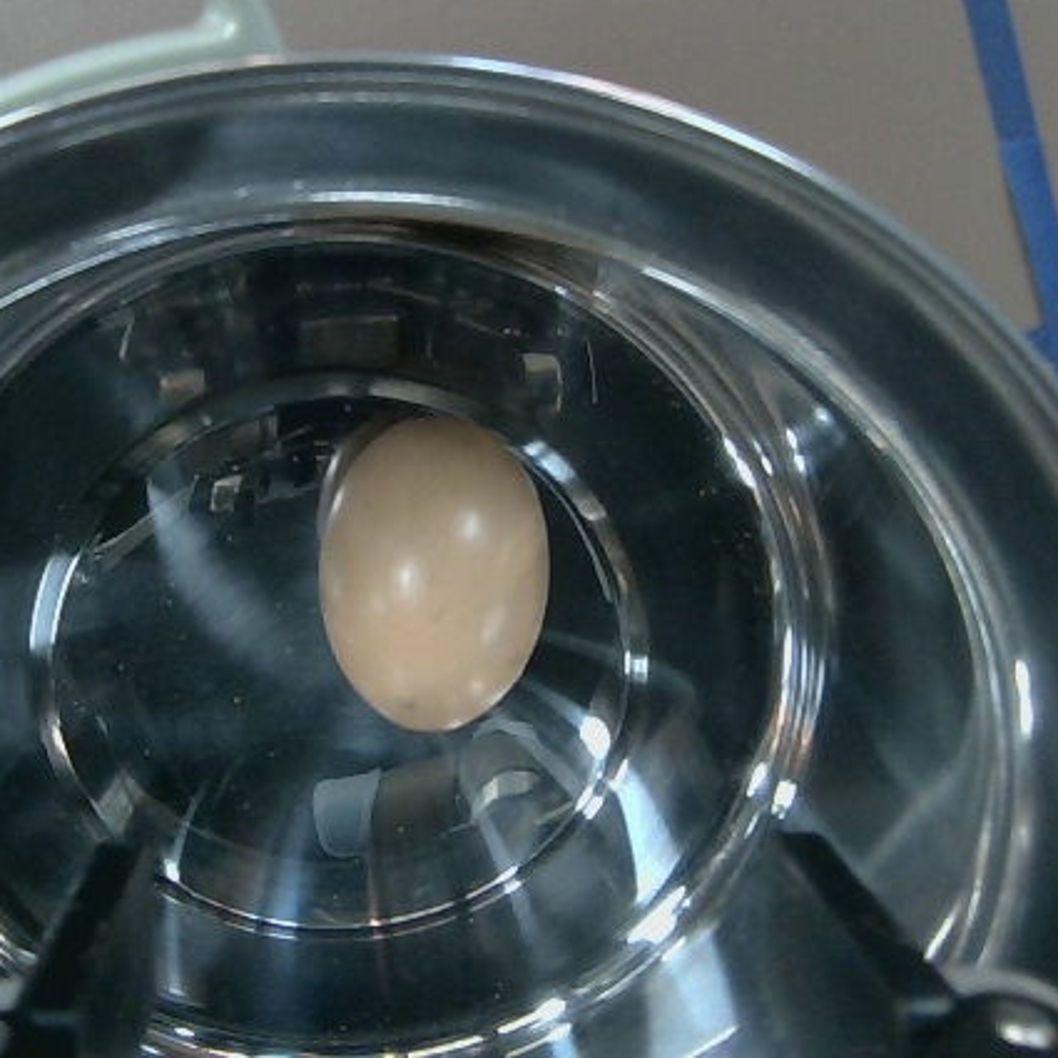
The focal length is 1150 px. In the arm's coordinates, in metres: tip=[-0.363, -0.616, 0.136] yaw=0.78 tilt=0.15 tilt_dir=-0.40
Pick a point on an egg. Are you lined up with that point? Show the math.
Egg: at (434, 529)
Where the gripper would land: (397, 647)
Offset right in the image: about 0.008 m
Offset up in the image: about 0.025 m
Image right, in the arm's axes = (cos(yaw), sin(yaw)) = (cos(0.78), sin(0.78)) = (0.711, 0.703)
Image up, in the arm's axes = (-sin(yaw), cos(yaw)) = (-0.703, 0.711)
Move = offset right * image right + offset up * image up = 0.008 * (0.711, 0.703) + 0.025 * (-0.703, 0.711) = (-0.012, 0.023) m
New position = tip + move = (-0.363, -0.616) + (-0.012, 0.023) = (-0.375, -0.593) m
Length of the move = sqrt((-0.012)^2 + 0.023^2) = 0.026 m
Lined up (within 0.02 m)? 0.026 >= 0.02, so no
